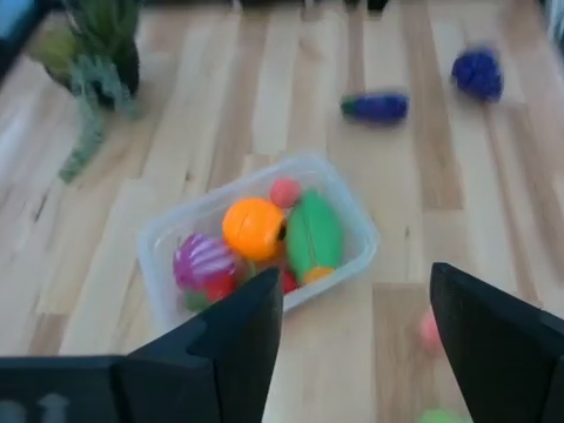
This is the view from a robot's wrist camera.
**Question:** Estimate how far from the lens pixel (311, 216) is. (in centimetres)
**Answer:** approx. 30.9 centimetres

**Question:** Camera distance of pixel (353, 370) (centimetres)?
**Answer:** approx. 28.8 centimetres

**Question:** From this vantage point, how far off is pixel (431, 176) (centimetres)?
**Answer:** approx. 36.7 centimetres

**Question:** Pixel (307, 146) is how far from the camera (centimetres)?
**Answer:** approx. 41.4 centimetres

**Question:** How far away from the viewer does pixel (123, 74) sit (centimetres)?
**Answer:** approx. 45.7 centimetres

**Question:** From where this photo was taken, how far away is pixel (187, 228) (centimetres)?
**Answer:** approx. 33.8 centimetres

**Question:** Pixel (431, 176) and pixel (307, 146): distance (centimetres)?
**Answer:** approx. 13.5 centimetres

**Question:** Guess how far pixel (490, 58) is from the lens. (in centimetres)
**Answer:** approx. 37.6 centimetres

